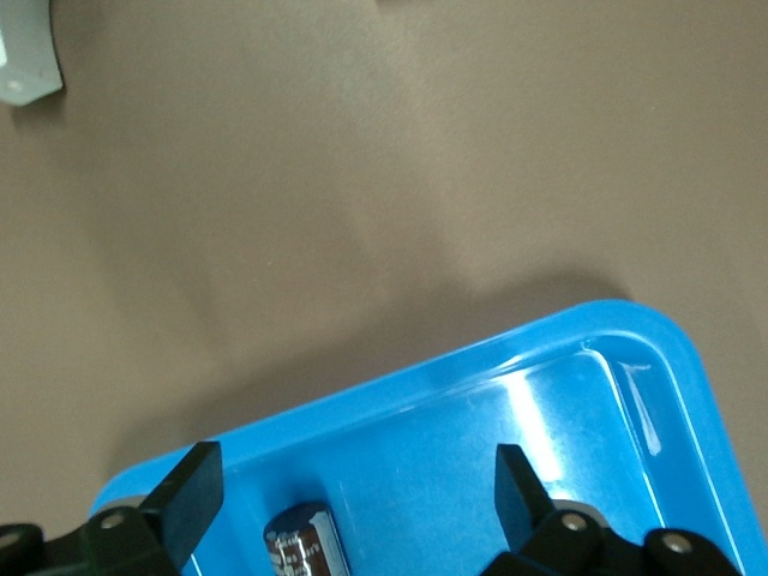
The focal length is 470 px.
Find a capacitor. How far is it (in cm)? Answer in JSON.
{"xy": [306, 544], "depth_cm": 19.1}
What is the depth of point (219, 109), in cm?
21.0
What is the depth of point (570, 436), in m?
0.209
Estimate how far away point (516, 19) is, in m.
0.200
